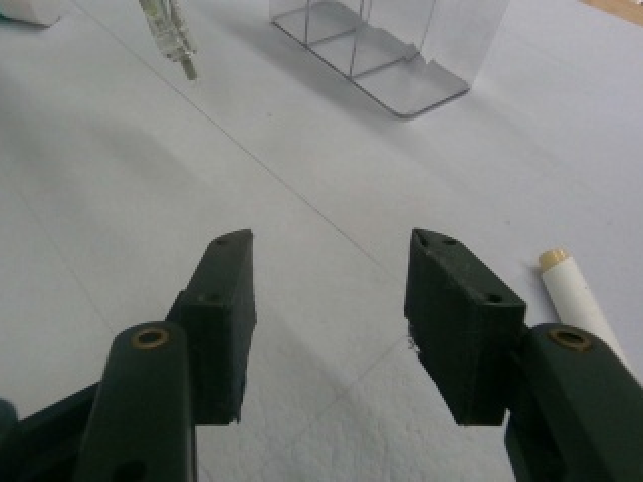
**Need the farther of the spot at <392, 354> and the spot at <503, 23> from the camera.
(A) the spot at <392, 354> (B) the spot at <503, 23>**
B

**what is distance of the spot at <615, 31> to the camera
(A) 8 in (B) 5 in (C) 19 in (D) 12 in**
D

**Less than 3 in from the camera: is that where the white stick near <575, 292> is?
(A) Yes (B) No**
B

